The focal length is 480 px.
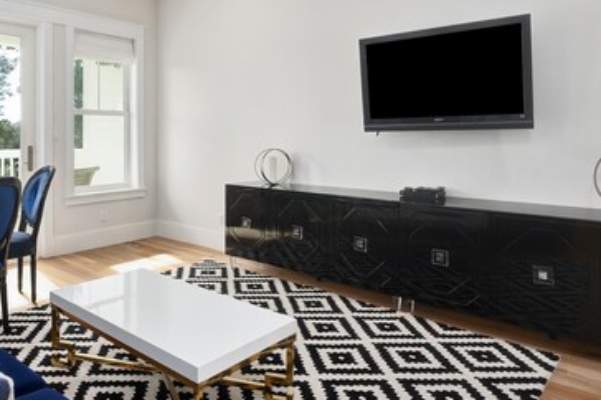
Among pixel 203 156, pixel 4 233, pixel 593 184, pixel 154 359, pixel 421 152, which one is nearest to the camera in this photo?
pixel 154 359

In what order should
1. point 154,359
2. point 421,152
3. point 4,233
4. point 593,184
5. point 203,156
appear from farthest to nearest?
point 203,156 → point 421,152 → point 593,184 → point 4,233 → point 154,359

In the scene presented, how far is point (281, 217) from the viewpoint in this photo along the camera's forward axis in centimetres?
400

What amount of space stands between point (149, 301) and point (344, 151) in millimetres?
2303

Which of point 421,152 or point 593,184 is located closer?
point 593,184

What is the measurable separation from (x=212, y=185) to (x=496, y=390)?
327 cm

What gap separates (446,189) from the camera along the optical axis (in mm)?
3675

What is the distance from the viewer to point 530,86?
10.3 feet

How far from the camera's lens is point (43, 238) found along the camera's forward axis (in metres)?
4.43

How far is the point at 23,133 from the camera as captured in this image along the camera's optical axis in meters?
4.21

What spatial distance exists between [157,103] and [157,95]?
10 centimetres

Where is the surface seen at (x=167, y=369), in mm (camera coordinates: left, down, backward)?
(497, 617, -1807)

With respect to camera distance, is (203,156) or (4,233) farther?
(203,156)

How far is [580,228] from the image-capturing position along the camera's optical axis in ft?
9.35

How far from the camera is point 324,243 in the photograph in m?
3.78

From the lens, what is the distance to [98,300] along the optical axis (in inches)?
88.8

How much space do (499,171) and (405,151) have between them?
0.66 m

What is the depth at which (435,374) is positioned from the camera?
265 cm

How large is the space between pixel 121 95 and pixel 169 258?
6.52 ft

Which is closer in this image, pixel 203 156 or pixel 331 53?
pixel 331 53

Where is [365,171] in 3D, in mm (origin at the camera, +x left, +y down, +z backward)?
(-503, -248, -4027)

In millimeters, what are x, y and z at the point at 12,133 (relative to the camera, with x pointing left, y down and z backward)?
(2690, -615, -4150)

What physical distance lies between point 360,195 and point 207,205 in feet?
6.67
